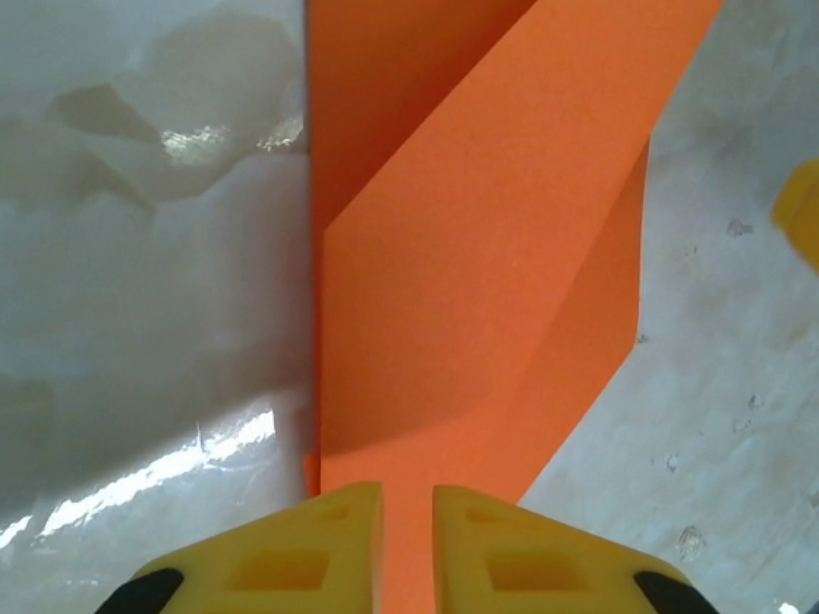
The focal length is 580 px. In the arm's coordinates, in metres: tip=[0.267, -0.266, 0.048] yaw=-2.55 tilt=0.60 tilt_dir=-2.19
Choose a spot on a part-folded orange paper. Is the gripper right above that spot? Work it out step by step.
Part-folded orange paper: pixel (494, 82)
Where the gripper would land: (326, 432)
Gap right in the image: about 0.041 m
Gap up in the image: about 0.071 m
Image right, in the arm's axes = (cos(yaw), sin(yaw)) = (cos(-2.55), sin(-2.55)) = (-0.830, -0.558)
Image up, in the arm's axes = (-sin(yaw), cos(yaw)) = (0.558, -0.830)
Move = gap right * image right + gap up * image up = 0.041 * (-0.830, -0.558) + 0.071 * (0.558, -0.830) = (0.006, -0.082) m
New position = tip + move = (0.267, -0.266) + (0.006, -0.082) = (0.273, -0.348) m
Distance to move = sqrt(0.006^2 + (-0.082)^2) = 0.082 m
Lined up (within 0.02 m)? 0.082 >= 0.02, so no
